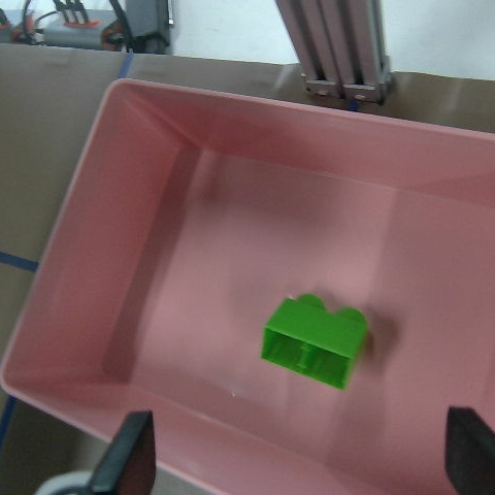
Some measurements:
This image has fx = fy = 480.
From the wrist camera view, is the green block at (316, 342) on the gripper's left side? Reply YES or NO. NO.
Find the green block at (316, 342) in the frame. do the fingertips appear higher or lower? Lower.
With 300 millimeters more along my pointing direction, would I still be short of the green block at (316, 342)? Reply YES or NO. NO.
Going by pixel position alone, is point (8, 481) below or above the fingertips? Below.
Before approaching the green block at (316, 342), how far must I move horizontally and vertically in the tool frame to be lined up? 25 millimeters right, 27 millimeters down.
